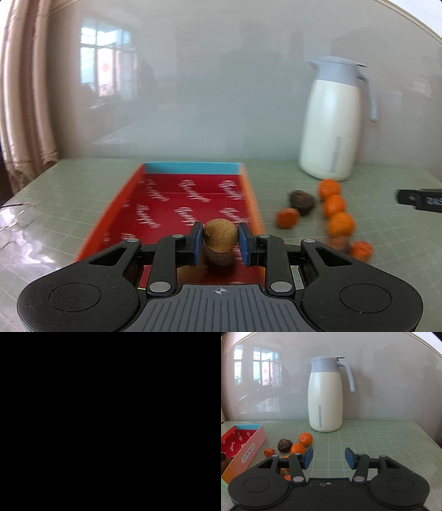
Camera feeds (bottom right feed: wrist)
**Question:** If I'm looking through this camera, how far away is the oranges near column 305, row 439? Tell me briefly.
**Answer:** I'd estimate 282 millimetres.

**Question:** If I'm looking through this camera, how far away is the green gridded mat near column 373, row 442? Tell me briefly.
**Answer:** I'd estimate 315 millimetres.

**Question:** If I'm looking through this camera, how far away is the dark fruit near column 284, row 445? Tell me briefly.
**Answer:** I'd estimate 266 millimetres.

